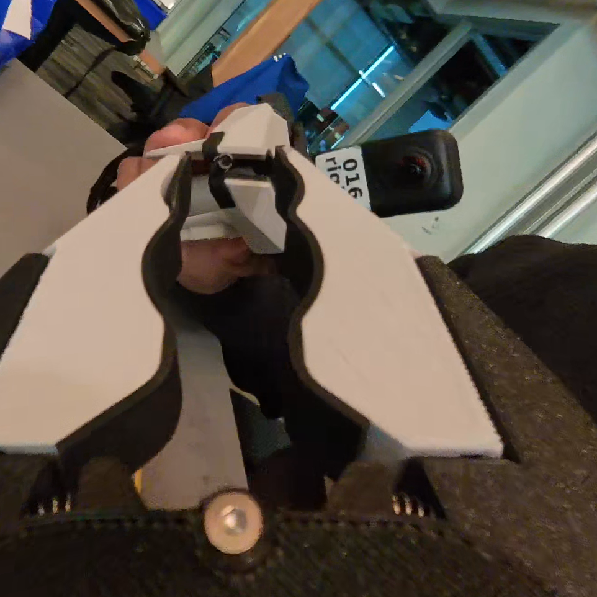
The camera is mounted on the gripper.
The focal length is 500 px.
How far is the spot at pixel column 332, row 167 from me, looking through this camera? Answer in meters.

0.296 meters

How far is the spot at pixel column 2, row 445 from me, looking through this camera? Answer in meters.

0.064 meters

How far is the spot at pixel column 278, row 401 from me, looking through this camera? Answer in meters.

0.413 meters

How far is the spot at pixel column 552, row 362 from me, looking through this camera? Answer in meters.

0.330 meters

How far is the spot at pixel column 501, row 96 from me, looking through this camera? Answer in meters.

2.844 meters

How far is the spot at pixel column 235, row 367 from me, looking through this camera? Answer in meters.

0.412 meters

